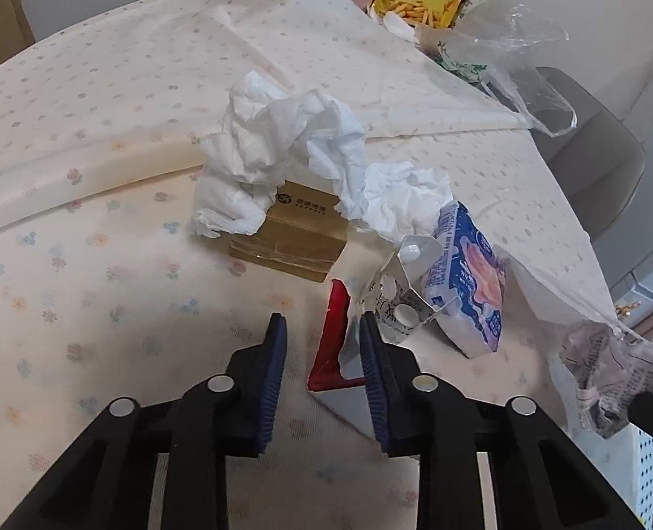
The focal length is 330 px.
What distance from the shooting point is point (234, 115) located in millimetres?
100

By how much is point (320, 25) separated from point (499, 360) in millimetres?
430

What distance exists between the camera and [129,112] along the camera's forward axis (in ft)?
0.561

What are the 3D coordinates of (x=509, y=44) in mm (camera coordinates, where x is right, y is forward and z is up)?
(239, 304, 276)

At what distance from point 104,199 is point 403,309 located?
0.146 m

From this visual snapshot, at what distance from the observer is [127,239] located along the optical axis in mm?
128

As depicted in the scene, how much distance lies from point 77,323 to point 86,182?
6.5 centimetres

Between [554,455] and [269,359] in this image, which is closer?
[554,455]

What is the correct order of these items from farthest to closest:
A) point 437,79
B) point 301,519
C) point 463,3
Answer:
point 463,3 → point 437,79 → point 301,519

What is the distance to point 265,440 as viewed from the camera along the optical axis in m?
0.071

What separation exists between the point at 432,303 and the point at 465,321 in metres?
0.028

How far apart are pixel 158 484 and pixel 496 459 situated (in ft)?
0.336

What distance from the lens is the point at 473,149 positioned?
0.312 metres

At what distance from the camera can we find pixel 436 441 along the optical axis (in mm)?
61

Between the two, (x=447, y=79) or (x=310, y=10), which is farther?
(x=447, y=79)

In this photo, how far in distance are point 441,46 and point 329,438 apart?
0.483 meters

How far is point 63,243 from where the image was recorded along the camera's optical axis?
0.374ft

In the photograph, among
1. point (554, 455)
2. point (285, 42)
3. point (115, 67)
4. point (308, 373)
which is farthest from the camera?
point (285, 42)

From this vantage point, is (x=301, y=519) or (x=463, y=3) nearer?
(x=301, y=519)

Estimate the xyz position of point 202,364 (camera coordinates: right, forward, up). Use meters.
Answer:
(-0.046, 0.113, -0.038)

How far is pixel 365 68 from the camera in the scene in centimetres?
34.7

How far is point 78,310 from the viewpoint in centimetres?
10.3

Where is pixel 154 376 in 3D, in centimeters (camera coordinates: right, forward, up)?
(-6.2, 10.4, -4.2)
